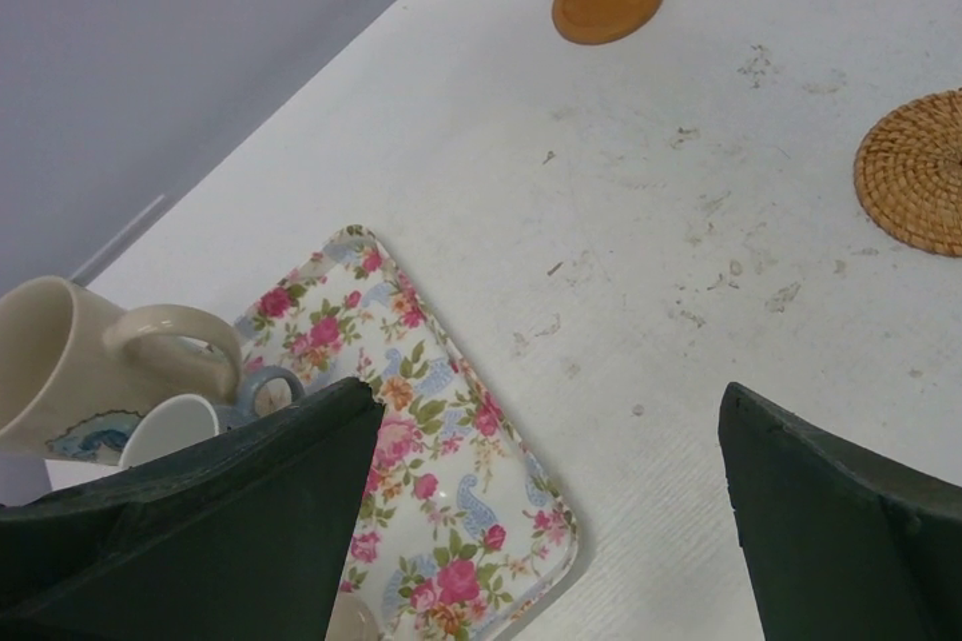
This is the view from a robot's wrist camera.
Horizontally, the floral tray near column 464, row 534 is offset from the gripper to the left.
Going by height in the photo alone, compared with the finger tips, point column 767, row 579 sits lower.
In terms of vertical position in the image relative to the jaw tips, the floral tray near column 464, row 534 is further down.
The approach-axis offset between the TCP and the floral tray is 3.2 centimeters.
